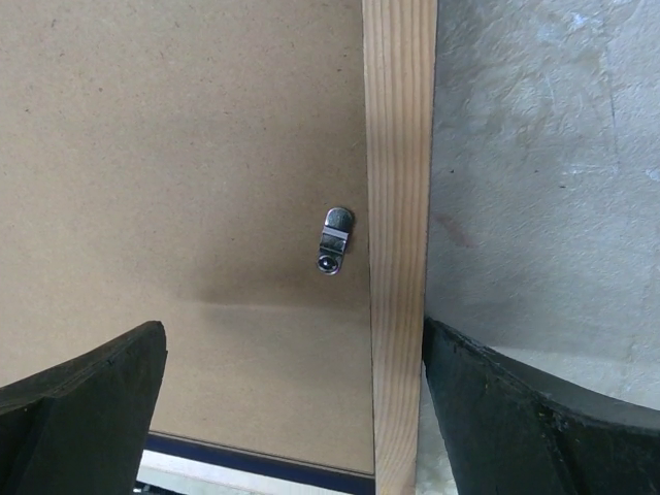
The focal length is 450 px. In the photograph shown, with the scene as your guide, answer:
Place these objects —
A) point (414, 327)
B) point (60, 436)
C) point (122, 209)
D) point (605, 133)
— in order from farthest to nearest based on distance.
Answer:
point (122, 209)
point (414, 327)
point (605, 133)
point (60, 436)

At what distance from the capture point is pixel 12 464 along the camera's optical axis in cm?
6.5

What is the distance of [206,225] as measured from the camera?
15.3cm

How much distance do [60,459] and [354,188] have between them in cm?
9.8

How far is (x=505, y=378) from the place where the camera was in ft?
0.31

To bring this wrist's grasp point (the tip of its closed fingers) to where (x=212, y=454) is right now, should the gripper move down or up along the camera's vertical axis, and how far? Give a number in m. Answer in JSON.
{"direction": "down", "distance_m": 0.077}

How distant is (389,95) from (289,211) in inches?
2.02

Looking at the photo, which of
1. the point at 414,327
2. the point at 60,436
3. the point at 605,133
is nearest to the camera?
the point at 60,436

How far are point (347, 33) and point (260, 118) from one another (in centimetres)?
3.3

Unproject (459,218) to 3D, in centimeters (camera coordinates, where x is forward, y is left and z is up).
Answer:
(13.2, -3.7, 0.8)

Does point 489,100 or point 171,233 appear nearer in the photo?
point 489,100

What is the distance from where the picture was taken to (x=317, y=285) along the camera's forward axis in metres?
0.15

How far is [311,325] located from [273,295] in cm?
1.8

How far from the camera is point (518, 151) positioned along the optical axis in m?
0.12

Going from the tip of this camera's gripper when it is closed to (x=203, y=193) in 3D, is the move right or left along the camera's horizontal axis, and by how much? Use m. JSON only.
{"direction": "left", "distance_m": 0.030}

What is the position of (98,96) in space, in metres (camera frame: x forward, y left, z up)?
(0.137, 0.074, 0.048)

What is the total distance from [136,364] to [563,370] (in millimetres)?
133

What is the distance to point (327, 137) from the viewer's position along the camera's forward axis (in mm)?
128

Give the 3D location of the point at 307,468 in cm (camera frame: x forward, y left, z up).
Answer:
(21.0, 1.1, -10.5)

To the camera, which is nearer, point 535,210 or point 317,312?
point 535,210

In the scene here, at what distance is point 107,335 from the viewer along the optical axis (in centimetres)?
19.6

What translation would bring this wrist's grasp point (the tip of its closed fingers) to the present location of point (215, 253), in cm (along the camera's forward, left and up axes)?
(1.1, 2.9, 2.6)

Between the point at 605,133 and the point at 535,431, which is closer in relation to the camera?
the point at 535,431

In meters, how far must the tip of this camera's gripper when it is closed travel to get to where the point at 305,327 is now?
0.02

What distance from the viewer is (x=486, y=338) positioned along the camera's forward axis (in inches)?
5.95

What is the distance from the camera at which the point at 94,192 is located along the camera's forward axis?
0.16 m

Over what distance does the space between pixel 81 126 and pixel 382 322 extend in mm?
117
